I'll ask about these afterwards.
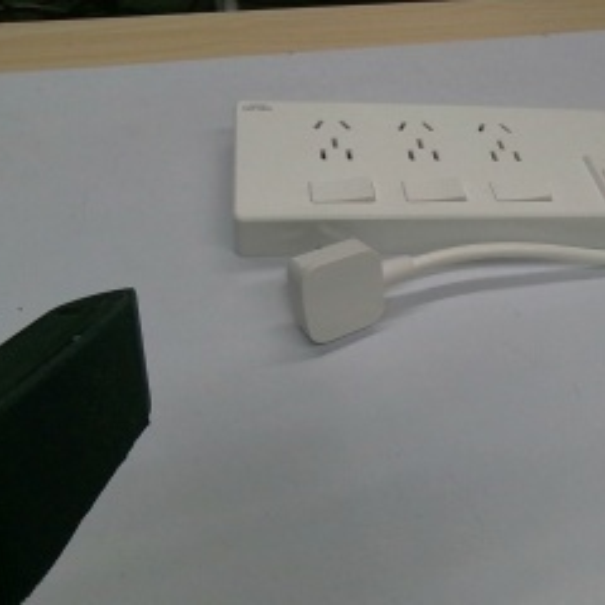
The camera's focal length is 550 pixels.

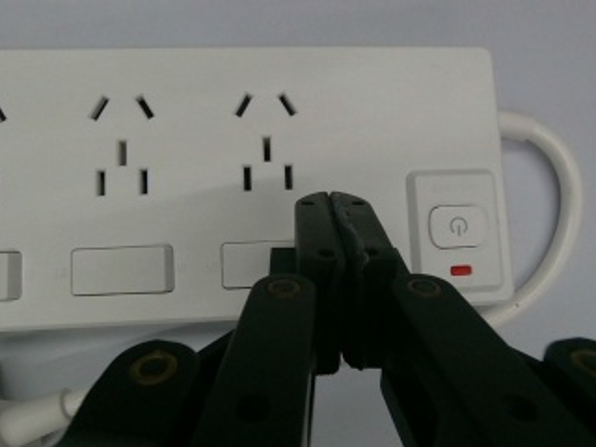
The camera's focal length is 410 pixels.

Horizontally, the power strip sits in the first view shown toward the right.
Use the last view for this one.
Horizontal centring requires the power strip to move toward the right.
